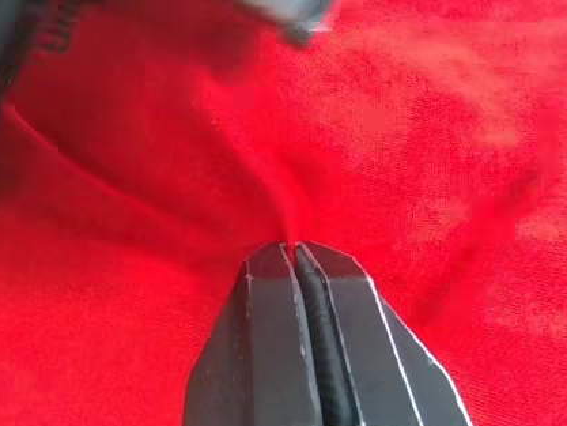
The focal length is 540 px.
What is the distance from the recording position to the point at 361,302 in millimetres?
73

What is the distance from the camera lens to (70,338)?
93 millimetres

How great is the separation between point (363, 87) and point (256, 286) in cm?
5.6

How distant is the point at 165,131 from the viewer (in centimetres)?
10.4

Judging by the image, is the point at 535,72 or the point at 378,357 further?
the point at 535,72

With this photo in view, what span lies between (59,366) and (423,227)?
0.071m

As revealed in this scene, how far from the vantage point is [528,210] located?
0.103 metres

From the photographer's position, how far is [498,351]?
0.092 metres

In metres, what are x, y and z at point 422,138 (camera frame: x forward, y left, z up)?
(0.109, -0.027, 0.015)

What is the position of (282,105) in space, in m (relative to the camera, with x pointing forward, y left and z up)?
(0.108, 0.000, 0.021)

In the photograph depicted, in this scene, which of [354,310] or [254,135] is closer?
[354,310]

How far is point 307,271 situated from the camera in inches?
3.14

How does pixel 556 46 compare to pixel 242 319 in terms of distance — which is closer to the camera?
pixel 242 319

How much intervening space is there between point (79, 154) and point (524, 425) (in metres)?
0.091

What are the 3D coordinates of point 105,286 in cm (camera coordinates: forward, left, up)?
(9.7, 3.3, -1.4)

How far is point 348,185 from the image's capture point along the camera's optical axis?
0.342 ft

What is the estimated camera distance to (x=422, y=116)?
11.1 centimetres

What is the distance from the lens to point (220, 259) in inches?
4.03

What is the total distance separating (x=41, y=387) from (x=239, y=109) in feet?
0.207

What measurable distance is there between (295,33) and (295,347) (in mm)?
49
